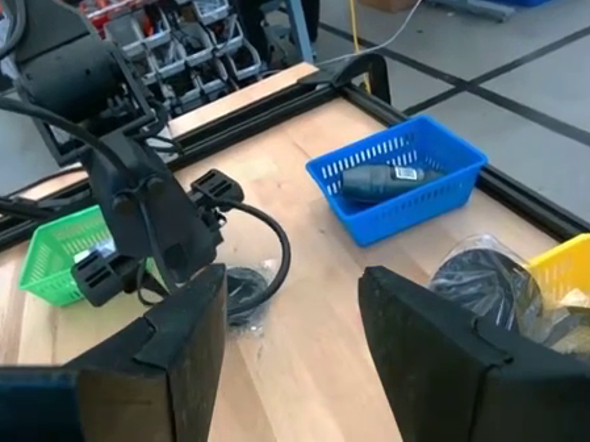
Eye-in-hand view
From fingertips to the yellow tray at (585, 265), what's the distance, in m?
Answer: 0.32 m
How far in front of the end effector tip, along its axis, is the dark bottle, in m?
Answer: 0.34 m
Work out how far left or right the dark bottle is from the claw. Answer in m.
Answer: 0.12 m to the right
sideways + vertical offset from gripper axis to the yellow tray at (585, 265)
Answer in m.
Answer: 0.24 m to the right, then 0.09 m down
